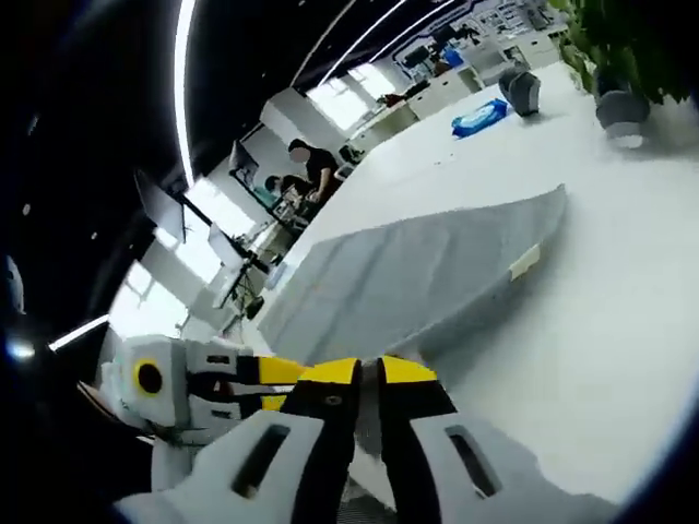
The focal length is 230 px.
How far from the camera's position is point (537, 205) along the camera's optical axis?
8.93 inches

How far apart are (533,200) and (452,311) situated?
185mm

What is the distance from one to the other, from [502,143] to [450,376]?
439 millimetres

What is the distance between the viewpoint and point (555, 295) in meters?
0.15

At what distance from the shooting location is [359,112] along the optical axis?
202.44 inches

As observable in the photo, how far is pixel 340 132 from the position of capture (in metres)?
4.44

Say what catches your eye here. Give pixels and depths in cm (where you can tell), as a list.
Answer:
- blue packet (481,117): 46.8 cm
- small white label (525,262): 19.9 cm
- potted plant (628,49)
- table (613,361)
- towel (415,273): 32.2 cm

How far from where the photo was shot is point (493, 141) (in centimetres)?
40.1

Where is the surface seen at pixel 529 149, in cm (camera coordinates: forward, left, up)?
(29.8, -29.6, 18.8)

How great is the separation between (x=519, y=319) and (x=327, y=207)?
37.06 inches

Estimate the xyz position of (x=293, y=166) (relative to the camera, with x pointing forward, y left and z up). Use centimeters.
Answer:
(472.0, 152.2, 196.8)

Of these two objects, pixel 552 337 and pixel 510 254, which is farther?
pixel 510 254

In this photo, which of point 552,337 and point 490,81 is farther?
point 490,81

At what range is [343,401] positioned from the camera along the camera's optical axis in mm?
68

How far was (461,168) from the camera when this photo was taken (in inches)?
16.68

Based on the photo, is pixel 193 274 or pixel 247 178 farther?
pixel 193 274

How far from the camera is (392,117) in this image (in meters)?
2.92

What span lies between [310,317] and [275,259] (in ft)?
1.57
